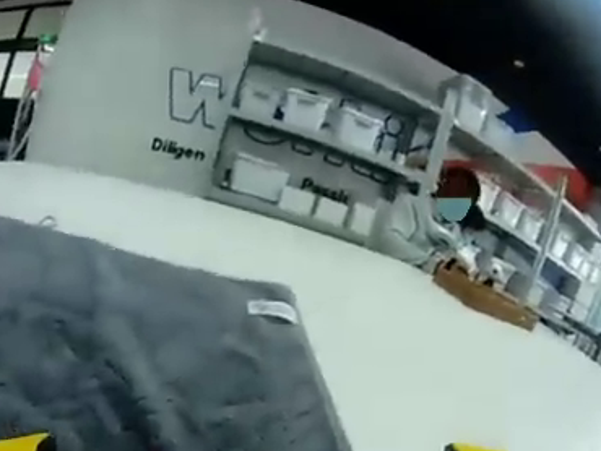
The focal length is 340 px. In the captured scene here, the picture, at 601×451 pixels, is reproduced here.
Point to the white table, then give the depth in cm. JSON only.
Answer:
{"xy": [463, 386], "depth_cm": 33.7}

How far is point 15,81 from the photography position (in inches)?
103.44

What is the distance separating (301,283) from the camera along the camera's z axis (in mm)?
523

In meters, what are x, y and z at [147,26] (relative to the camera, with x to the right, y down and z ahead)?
(-1.197, -1.807, 2.415)

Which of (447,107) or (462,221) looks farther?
(447,107)

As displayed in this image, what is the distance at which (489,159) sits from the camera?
2.852 meters

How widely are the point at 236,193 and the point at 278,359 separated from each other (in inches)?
84.98

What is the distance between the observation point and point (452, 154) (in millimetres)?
3047

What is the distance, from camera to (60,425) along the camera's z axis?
0.373 ft

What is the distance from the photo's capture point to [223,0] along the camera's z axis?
2.538 meters

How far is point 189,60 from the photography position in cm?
257.3

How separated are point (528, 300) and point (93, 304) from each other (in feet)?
11.766

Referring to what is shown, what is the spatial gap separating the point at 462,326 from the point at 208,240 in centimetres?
52.5

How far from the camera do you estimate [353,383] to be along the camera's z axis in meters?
0.270

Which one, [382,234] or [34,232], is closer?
[34,232]

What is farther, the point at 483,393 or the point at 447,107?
the point at 447,107

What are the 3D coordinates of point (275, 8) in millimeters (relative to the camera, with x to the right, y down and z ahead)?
(-122, -1963, 2639)

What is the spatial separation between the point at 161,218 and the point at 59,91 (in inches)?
105.16
